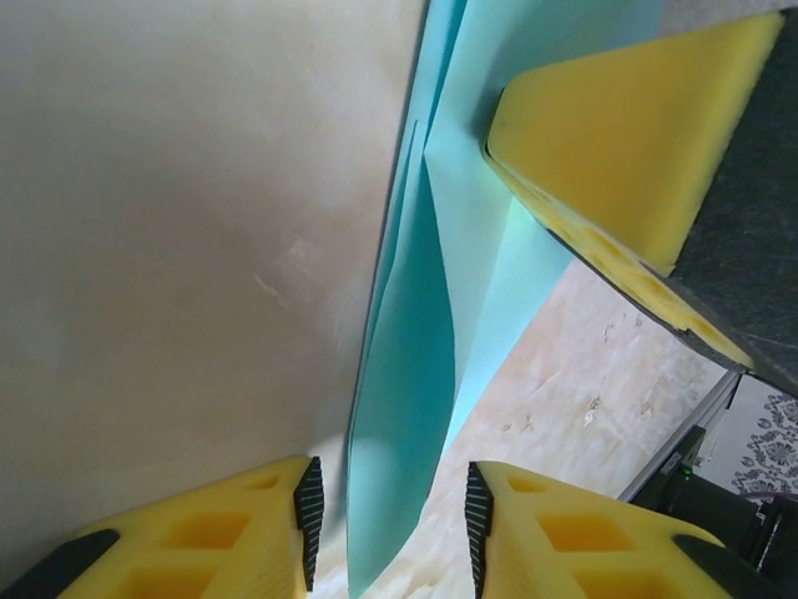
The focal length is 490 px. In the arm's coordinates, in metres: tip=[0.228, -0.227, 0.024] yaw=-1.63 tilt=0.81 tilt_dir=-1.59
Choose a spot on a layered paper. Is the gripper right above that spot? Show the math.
Layered paper: pixel (412, 412)
Going straight down, the gripper lands at: (359, 457)
Error right in the picture ≈ 0.014 m
Error up in the picture ≈ 0.005 m
Picture right, in the arm's axes = (cos(yaw), sin(yaw)) = (cos(-1.63), sin(-1.63)) = (-0.059, -0.998)
Picture up, in the arm's axes = (-sin(yaw), cos(yaw)) = (0.998, -0.059)
Move = error right * picture right + error up * picture up = 0.014 * (-0.059, -0.998) + 0.005 * (0.998, -0.059) = (0.004, -0.014) m
Goal = tip + move = (0.228, -0.227) + (0.004, -0.014) = (0.232, -0.241) m
Length of the move = sqrt(0.004^2 + (-0.014)^2) = 0.015 m
Lined up (within 0.02 m)? 0.015 < 0.02, so yes
